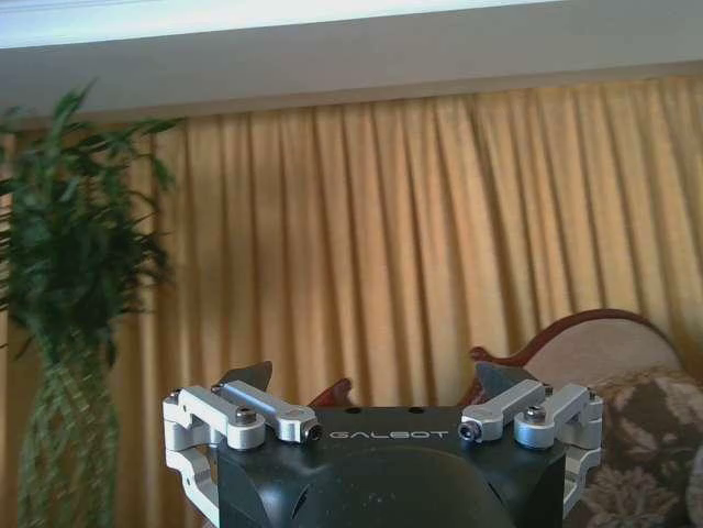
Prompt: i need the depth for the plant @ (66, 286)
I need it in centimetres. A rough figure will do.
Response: 156 cm

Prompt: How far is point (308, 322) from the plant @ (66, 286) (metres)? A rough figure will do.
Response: 1.12 m

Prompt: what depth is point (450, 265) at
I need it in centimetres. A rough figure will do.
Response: 231 cm

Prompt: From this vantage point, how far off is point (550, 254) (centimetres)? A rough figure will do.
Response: 235 cm

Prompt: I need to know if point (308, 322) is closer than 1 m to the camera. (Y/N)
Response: N

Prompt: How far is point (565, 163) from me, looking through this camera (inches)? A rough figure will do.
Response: 95 in

